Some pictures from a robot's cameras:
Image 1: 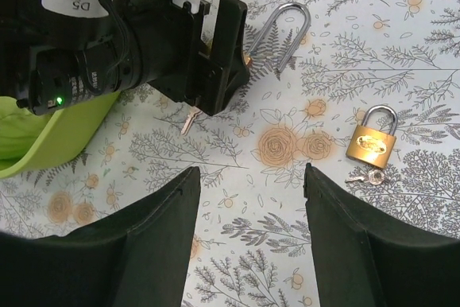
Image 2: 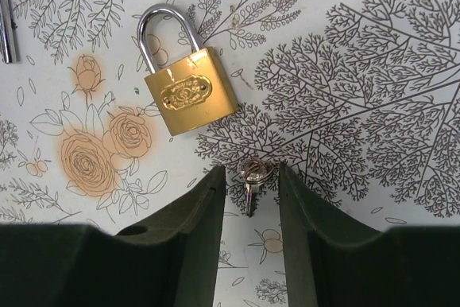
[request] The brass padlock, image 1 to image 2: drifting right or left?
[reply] left
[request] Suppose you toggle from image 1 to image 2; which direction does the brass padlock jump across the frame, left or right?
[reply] left
